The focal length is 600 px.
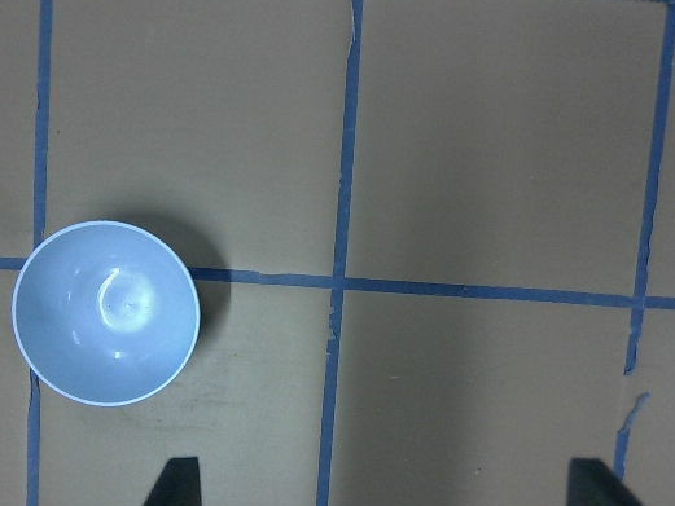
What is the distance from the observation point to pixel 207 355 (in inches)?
19.36

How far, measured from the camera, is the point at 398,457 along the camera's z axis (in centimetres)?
49.6

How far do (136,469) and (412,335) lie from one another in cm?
25.8

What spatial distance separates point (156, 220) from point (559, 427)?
37.1cm

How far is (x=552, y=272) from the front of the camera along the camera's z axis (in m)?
0.488

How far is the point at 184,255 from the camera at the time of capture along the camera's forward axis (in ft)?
1.598

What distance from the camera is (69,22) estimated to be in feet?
1.548

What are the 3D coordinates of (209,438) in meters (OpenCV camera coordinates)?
(-0.107, 0.155, 0.494)

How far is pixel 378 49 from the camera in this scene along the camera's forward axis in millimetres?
477

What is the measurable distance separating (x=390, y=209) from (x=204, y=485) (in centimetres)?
27.9

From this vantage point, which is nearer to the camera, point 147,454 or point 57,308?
point 57,308

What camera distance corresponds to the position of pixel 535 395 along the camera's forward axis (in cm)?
49.4

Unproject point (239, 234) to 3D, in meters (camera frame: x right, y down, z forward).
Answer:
(-0.080, -0.015, 0.485)

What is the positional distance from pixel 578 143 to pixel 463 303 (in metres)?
0.155

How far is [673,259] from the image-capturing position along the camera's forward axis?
0.489 m

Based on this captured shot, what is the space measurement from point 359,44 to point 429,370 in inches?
10.48

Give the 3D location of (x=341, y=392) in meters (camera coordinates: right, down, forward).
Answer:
(0.003, 0.116, 0.492)

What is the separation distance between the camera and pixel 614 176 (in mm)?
485

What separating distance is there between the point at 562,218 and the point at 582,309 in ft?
0.249
